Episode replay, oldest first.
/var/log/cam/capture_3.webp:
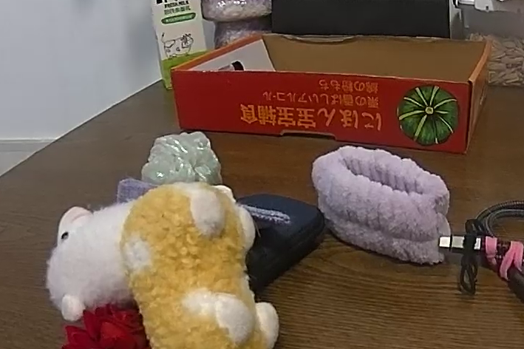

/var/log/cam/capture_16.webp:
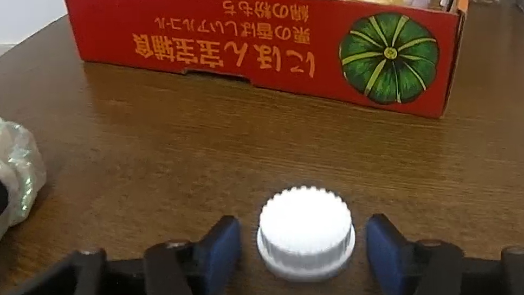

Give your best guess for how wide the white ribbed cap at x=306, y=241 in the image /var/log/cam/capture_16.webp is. Around 3.6cm across.
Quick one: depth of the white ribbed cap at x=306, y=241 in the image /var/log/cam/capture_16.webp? 14.0cm from the camera.
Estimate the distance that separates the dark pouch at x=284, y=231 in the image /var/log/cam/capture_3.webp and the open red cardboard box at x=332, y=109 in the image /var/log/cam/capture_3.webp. About 22.2cm apart.
